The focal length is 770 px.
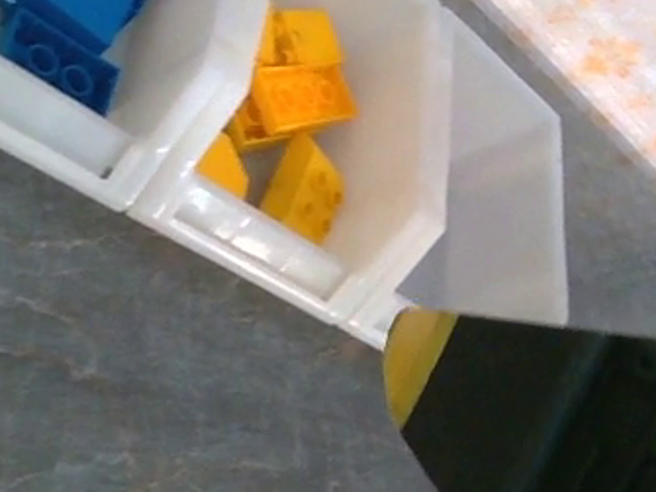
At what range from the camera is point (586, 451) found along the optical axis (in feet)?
0.595

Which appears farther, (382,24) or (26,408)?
(382,24)

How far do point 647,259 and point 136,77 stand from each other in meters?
0.578

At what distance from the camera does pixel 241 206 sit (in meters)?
0.320

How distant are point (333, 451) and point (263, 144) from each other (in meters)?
0.156

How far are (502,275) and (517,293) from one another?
0.057ft

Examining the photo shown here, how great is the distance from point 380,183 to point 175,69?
0.403 feet

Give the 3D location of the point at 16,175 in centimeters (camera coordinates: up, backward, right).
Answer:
(2.8, -29.8, -12.5)

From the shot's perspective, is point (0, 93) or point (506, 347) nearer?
point (506, 347)

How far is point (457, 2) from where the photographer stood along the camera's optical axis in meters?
0.621

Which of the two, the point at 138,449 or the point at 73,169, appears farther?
the point at 138,449

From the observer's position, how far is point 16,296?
0.935 ft

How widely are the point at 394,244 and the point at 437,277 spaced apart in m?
0.136

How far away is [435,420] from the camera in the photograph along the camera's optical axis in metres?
0.199

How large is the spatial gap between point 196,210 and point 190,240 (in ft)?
0.045

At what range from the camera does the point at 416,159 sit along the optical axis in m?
0.367

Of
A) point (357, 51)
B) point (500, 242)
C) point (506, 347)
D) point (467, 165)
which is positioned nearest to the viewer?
point (506, 347)

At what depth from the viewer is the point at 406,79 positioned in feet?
1.311

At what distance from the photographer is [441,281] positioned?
0.485 meters

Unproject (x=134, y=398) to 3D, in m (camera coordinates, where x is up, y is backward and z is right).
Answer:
(-0.063, -0.310, -0.080)

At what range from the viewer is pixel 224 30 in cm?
29.2

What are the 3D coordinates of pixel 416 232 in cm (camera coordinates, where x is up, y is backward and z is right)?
(0.6, -35.5, 3.9)

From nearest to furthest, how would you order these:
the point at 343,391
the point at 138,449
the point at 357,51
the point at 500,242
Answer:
the point at 138,449 → the point at 343,391 → the point at 357,51 → the point at 500,242
